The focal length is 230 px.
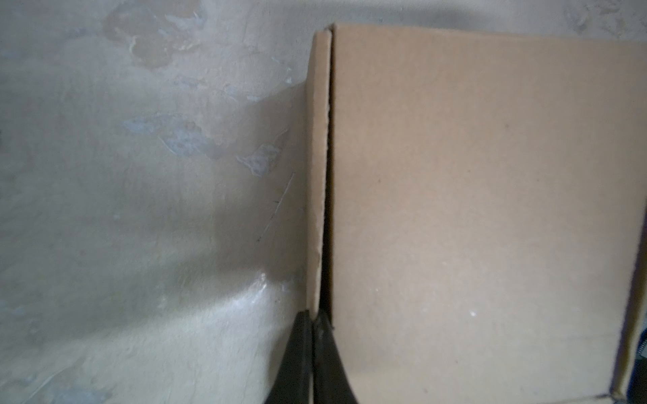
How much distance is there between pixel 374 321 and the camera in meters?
0.091

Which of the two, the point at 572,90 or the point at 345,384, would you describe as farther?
the point at 572,90

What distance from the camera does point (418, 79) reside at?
8.7cm

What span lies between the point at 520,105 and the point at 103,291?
0.195 meters

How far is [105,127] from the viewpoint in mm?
95

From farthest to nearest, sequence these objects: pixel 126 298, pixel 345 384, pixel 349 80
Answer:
1. pixel 126 298
2. pixel 349 80
3. pixel 345 384

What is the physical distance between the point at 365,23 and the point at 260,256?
5.50 inches

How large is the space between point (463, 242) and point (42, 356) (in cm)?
18.4

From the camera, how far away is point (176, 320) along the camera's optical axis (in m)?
0.114

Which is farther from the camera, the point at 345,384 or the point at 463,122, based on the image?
the point at 463,122

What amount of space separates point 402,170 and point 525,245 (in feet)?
0.217

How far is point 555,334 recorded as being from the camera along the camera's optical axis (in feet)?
0.346

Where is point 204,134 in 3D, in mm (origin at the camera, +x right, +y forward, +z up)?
(-51, 108, 27)

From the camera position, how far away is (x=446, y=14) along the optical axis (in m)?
0.154

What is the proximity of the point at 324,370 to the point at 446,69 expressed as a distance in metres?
0.107

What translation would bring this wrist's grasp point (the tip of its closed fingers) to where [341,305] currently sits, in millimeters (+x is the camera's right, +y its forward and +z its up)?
(13, -6, 11)

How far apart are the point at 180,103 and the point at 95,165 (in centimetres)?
4.2

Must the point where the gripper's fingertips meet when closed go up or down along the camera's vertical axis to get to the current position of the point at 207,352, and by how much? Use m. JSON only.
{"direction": "down", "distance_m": 0.028}

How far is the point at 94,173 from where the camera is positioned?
0.312 ft

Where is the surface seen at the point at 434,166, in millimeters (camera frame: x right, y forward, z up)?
(50, 90, 11)

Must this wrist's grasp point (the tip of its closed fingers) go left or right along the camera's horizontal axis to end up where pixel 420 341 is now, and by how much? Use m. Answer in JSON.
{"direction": "right", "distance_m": 0.047}

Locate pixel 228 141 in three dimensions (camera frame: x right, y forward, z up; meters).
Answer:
(-0.040, 0.113, 0.025)

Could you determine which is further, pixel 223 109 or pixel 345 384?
pixel 223 109

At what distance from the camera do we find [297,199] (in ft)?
0.425

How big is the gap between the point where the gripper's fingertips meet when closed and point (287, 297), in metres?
0.043

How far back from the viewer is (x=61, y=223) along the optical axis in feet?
0.306

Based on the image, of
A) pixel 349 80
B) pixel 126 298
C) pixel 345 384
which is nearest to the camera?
pixel 345 384
